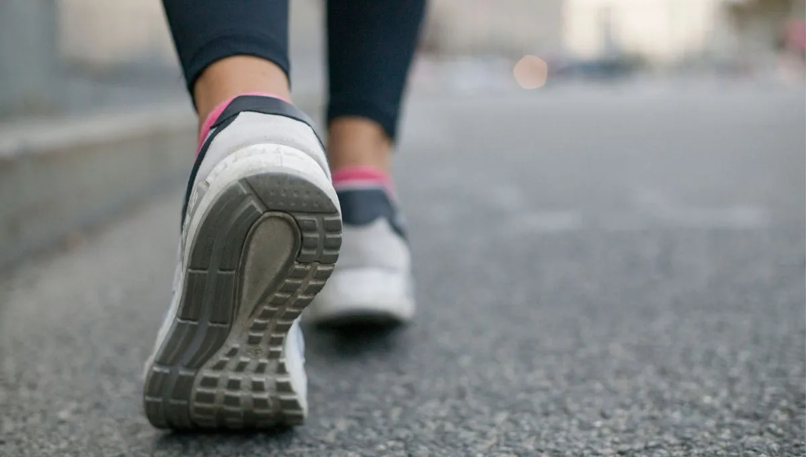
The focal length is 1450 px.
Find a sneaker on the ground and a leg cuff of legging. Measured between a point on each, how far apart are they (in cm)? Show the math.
Sneaker on the ground: pixel (246, 272), depth ~ 107.8 cm
Leg cuff of legging: pixel (235, 49), depth ~ 115.4 cm
Gap in the image plane ~ 17.6 cm
Depth gap = 115.4 - 107.8 = 7.6 cm
Straight-line distance = sqrt(gap in the image plane**2 + depth gap**2) = sqrt(17.6**2 + 7.6**2) = 19.2 cm
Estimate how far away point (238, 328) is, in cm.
110.3
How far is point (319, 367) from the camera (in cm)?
136.8
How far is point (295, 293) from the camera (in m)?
1.090
